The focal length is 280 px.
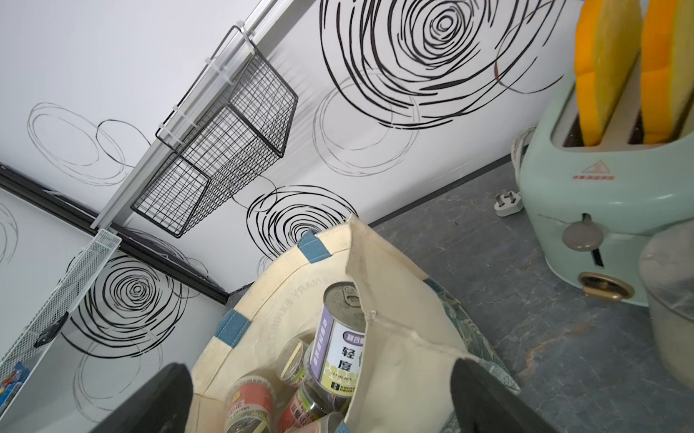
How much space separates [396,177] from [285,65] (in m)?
0.296

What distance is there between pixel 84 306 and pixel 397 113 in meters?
0.846

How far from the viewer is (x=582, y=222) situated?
25.0 centimetres

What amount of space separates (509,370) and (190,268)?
0.893 meters

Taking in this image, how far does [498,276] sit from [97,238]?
2.868ft

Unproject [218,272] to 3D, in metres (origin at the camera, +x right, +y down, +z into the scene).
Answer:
(-0.431, 0.174, 0.892)

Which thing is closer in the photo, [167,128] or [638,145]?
[638,145]

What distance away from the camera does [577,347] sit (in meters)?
0.328

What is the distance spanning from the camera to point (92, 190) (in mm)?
641

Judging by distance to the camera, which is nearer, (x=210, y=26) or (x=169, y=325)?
(x=210, y=26)

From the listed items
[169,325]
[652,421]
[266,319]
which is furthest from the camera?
[169,325]

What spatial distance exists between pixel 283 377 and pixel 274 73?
1.410 feet

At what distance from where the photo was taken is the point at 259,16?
375mm

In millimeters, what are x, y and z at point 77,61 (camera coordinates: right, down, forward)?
(-469, -252, 439)

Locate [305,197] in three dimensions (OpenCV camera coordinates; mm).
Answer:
(-103, -43, 655)

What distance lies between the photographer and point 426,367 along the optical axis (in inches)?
9.77

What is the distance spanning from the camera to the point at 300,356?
37.5cm

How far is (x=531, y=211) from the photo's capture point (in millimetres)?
294

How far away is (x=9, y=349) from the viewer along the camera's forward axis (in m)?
0.471

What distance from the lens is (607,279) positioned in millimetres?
290

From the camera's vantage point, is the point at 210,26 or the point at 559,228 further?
the point at 210,26

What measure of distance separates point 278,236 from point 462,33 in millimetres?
570

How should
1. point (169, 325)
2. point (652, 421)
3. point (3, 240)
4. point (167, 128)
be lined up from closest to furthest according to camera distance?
point (652, 421)
point (167, 128)
point (3, 240)
point (169, 325)
